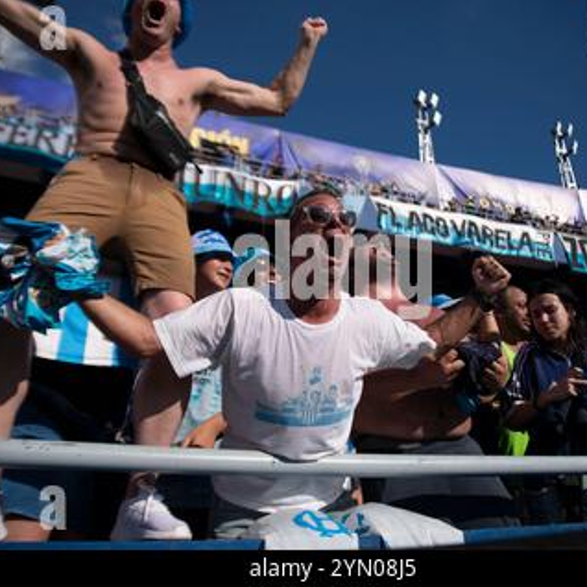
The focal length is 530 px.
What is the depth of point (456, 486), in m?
1.774
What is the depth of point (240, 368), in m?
1.442
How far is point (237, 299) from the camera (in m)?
1.464
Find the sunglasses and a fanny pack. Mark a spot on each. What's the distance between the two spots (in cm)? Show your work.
Sunglasses: pixel (329, 216), depth ≈ 159.1 cm
Fanny pack: pixel (155, 124), depth ≈ 163.3 cm
Difference across the image ≈ 61.2 cm
Depth difference = 163.3 − 159.1 = 4.2 cm
Total distance = √(difference across the image² + depth difference²) = √(61.2² + 4.2²) = 61.3 cm
